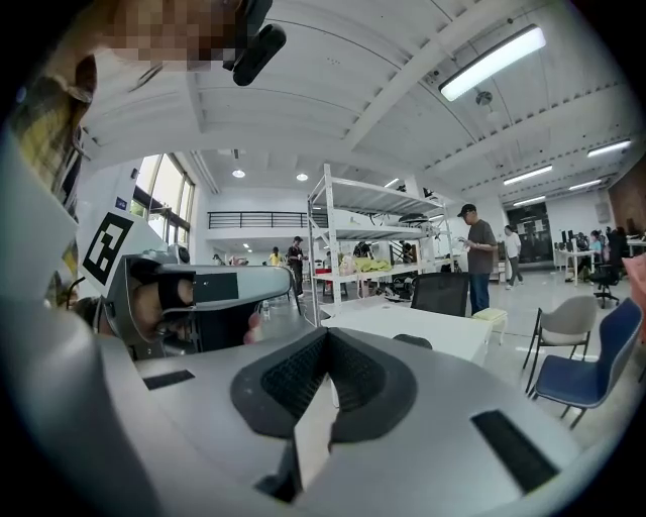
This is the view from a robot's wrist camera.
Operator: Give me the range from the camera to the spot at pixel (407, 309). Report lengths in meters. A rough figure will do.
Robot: 1.01 m
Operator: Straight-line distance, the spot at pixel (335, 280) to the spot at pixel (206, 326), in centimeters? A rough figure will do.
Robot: 109 cm
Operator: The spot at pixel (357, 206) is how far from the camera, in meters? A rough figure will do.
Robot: 2.00 m
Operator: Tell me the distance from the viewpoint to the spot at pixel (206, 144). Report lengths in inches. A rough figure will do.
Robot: 56 in
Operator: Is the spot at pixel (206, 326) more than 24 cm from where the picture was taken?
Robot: nope
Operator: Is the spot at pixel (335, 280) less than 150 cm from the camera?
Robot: yep
